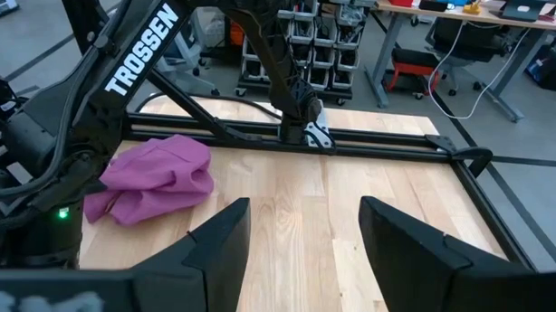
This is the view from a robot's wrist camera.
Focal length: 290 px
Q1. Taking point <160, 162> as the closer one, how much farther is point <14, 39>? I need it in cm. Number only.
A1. 227.0

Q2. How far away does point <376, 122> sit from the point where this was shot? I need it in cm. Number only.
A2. 75.2

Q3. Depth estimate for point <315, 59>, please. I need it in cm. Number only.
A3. 215.5

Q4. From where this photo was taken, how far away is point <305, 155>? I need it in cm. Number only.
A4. 63.4

